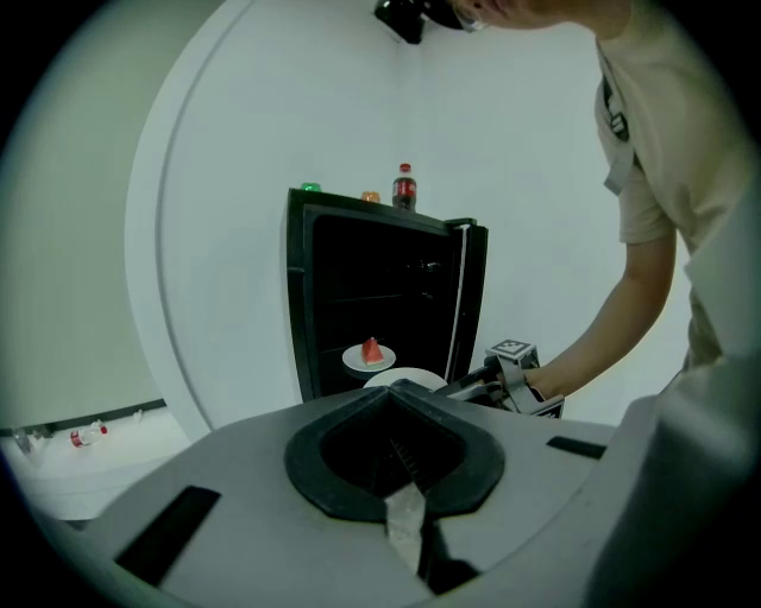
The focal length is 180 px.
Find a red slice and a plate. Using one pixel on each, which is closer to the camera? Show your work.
Red slice: at (371, 353), depth ≈ 45.5 cm
Plate: at (426, 379), depth ≈ 30.6 cm
Compare the depths: 30.6 < 45.5
Closer: plate
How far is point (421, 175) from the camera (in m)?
0.78
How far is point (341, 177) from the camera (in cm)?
59.1
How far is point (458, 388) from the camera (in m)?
0.24
